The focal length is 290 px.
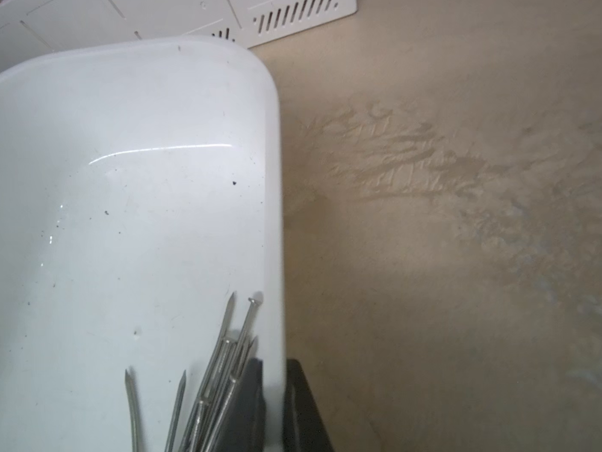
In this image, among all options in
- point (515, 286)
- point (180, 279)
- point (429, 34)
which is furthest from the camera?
point (429, 34)

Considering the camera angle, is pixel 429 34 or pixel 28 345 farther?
pixel 429 34

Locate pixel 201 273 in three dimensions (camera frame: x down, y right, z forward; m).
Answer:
(0.024, -0.055, 0.153)

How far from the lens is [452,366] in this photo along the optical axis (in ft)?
0.40

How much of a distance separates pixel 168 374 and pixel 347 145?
0.15 meters

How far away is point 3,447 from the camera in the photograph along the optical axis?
12.8 cm

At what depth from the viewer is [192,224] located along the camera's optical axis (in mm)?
164

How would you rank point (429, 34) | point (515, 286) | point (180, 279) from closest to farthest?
1. point (515, 286)
2. point (180, 279)
3. point (429, 34)

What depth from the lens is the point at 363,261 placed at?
14.3 cm

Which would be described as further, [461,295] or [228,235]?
[228,235]

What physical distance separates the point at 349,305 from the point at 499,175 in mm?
88

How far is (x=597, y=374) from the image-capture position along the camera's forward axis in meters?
0.11

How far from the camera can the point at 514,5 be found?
0.558ft

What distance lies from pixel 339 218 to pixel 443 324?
0.205 feet

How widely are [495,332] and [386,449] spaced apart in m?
0.06

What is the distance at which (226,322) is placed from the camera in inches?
5.56

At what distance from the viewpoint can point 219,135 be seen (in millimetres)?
176

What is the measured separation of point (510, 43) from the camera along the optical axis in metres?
0.16

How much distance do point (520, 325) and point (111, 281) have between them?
0.20m

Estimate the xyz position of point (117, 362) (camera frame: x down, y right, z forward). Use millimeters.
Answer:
(64, -93, 140)

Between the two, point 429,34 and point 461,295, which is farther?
point 429,34

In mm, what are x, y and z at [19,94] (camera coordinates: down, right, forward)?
(-68, -157, 142)

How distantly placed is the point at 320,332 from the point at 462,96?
0.445ft
